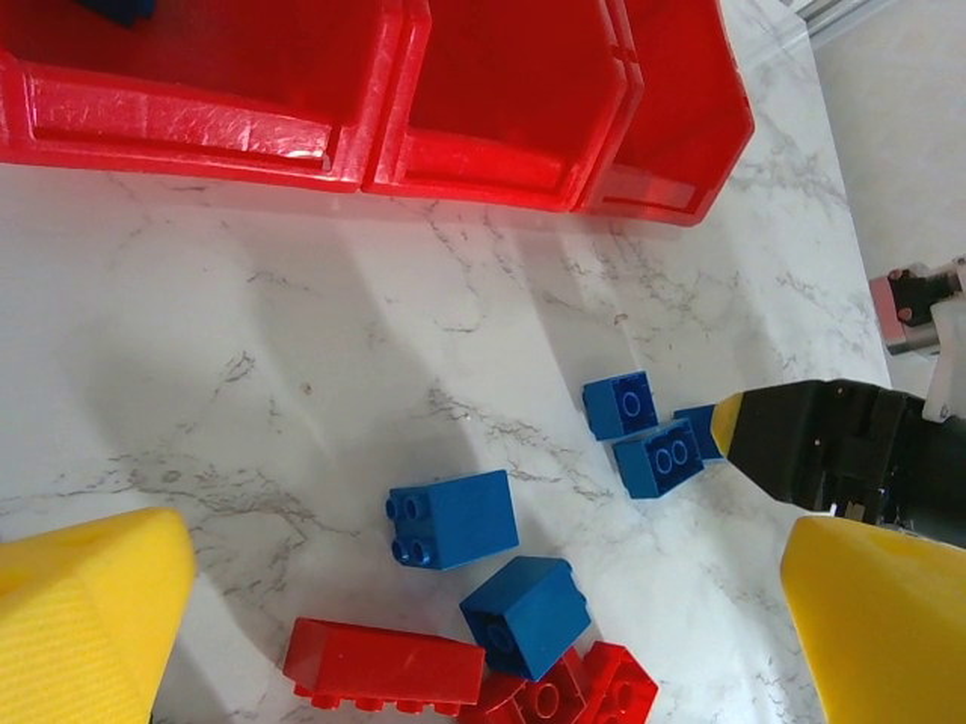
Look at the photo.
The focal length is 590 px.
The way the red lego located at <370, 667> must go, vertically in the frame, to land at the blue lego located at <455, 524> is up.
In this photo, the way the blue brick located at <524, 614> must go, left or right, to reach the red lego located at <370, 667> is left.
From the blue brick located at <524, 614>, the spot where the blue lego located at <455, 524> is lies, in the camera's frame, 27 mm left, 39 mm up and 10 mm back.
